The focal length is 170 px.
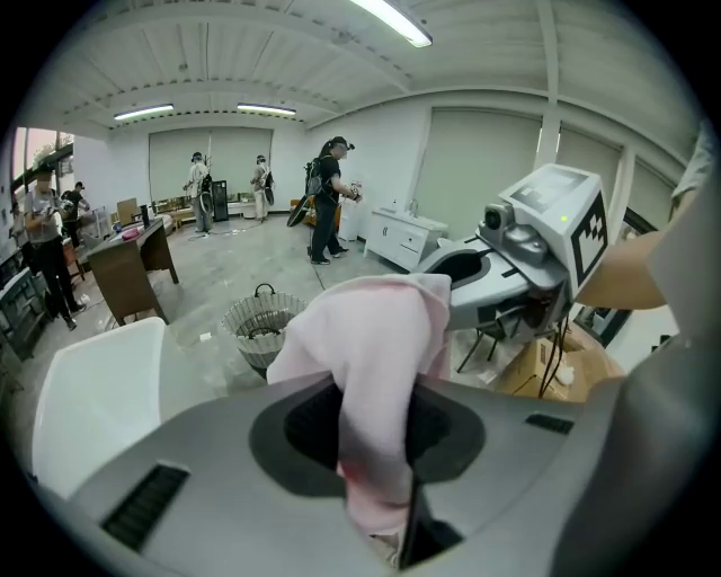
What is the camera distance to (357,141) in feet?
9.656

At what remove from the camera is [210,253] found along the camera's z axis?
2122 millimetres

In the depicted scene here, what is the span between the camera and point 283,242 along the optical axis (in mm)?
2824

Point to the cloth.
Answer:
(377, 372)

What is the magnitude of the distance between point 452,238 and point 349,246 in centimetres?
179.3

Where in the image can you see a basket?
[259, 327]

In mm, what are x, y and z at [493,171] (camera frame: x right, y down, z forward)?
(1712, -1493, 1608)

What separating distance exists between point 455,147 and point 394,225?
4.982 ft

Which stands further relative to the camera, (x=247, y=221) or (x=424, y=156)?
(x=247, y=221)

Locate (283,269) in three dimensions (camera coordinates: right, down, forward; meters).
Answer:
(-0.993, -0.220, 2.044)

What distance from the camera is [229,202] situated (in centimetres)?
392.9

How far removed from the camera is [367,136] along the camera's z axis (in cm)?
273.5

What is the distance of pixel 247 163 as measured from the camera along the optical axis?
3814mm

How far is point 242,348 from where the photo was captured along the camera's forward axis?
73.2 cm

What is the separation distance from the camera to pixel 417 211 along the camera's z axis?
8.426ft

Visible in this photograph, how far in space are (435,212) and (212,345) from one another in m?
3.068

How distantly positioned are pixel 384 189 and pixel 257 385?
3.218 metres

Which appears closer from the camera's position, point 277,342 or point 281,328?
point 277,342

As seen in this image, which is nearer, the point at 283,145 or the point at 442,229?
the point at 442,229
